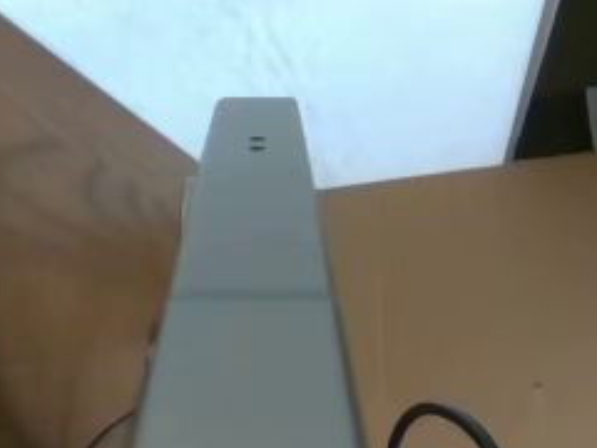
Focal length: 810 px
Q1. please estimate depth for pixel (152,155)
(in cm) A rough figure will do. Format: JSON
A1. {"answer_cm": 81}

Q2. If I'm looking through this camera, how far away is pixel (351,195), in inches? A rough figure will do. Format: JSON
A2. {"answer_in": 46}

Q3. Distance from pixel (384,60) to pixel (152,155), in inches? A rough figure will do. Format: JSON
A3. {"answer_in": 10}

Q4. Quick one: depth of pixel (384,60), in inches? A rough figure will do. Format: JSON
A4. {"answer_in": 27}

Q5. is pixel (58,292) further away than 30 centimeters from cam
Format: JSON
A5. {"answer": true}

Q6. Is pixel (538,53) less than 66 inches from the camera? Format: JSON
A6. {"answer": true}

